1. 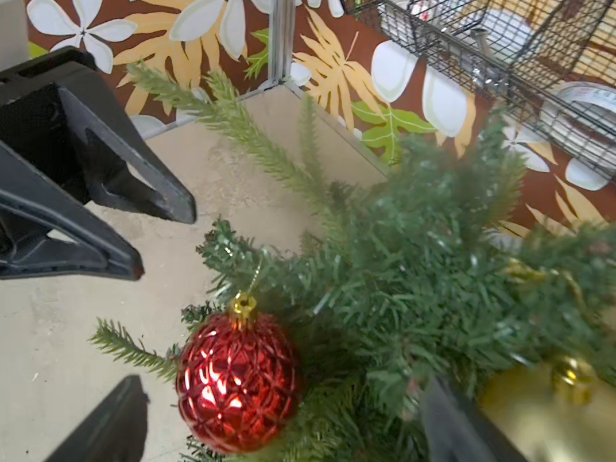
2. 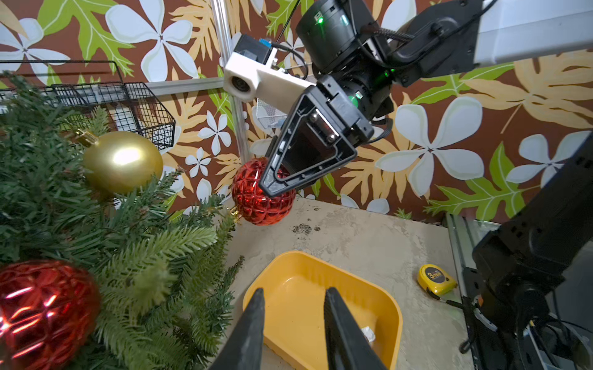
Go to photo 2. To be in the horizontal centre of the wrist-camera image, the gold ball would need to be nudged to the right.
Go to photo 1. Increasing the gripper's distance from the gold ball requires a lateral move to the left.
